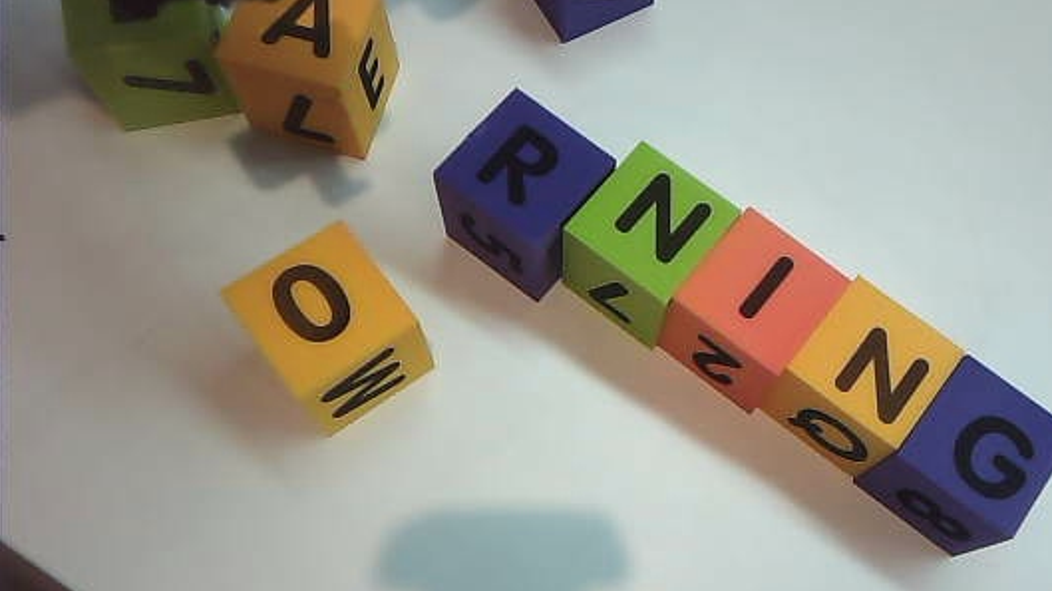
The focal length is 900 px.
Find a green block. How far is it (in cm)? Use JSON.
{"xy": [655, 219], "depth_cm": 32.4}
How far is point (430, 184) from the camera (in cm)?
39.4
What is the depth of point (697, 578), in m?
0.359
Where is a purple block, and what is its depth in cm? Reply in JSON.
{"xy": [967, 476], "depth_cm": 31.4}
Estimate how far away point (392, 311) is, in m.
0.324
